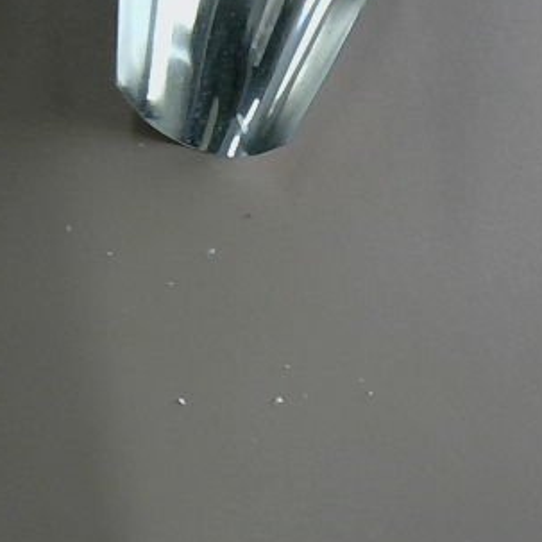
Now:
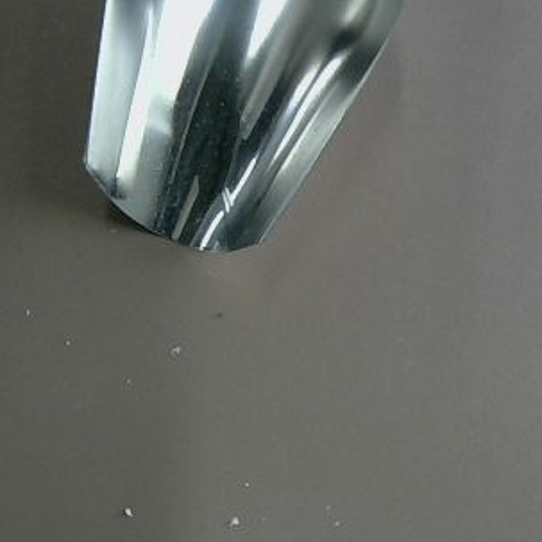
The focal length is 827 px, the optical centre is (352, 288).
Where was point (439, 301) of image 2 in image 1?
[448, 186]
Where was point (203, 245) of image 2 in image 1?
[231, 152]
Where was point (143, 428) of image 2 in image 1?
[189, 325]
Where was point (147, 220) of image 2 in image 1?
[174, 132]
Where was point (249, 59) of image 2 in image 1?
out of view
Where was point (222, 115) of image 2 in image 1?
[235, 26]
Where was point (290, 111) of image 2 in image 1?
[304, 17]
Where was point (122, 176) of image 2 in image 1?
[150, 90]
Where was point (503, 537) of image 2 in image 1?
[518, 391]
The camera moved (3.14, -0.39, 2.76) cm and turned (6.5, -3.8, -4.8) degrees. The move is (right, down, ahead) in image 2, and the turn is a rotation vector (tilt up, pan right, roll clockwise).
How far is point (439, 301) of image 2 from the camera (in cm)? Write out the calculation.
In image 1: (448, 186)
Lens distortion: small
Without the rotation = (448, 186) rotated by (-6.5, 3.8, 4.8) degrees = (508, 290)
Disparity in x = 508 − 439 = 69 px
Pixels from centre = 508 − 352 = 156 px
Depth = (focal length × move right − pixels from centre × move ahead) / disparity = (827 × 3.14 − 156 × 2.76) / 69 = (2596.78 − 430.56) / 69 = 2166.22 / 69 = 31.4 cm
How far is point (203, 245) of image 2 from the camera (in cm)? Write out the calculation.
In image 1: (231, 152)
Lens distortion: small
Without the rotation = (231, 152) rotated by (-6.5, 3.8, 4.8) degrees = (295, 240)
Disparity in x = 295 − 203 = 92 px
Pixels from centre = 295 − 352 = -57 px
Depth = (focal length × move right − pixels from centre × move ahead) / disparity = (827 × 3.14 − (-57) × 2.76) / 92 = (2596.78 − (-157.32)) / 92 = 2754.1 / 92 = 29.9 cm
